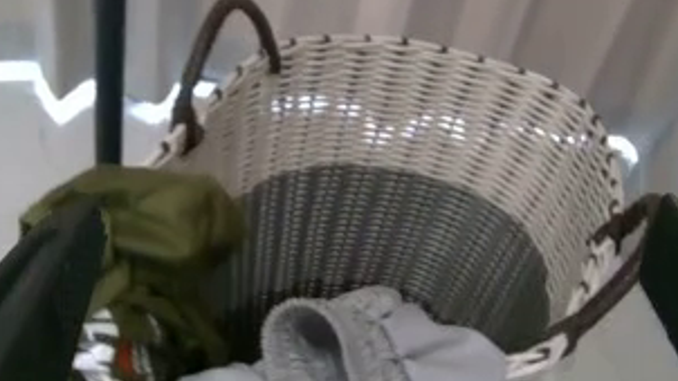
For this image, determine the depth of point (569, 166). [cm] About 69.7 centimetres.
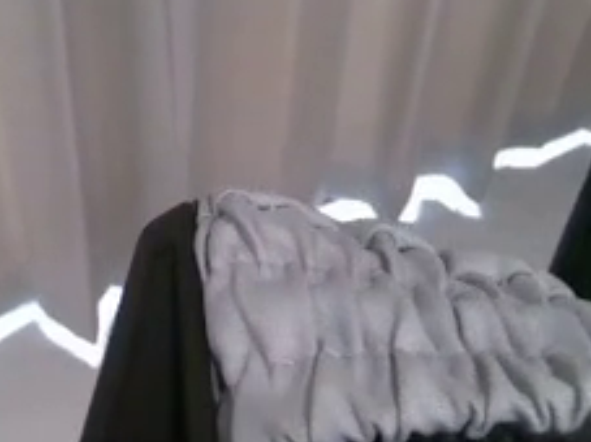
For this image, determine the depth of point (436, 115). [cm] About 153.0 centimetres.
